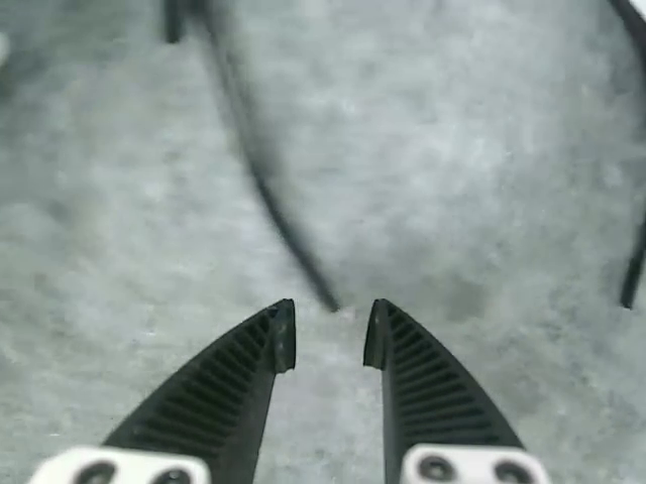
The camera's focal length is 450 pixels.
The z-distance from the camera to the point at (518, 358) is 15.7 cm.
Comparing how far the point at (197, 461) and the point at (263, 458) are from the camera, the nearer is the point at (197, 461).
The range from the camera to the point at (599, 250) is 14.5 cm.
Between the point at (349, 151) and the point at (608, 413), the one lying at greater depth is the point at (608, 413).
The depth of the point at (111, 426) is 15.6 cm.
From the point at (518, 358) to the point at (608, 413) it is 4.5 cm.
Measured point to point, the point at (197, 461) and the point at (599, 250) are 13.2 cm apart.
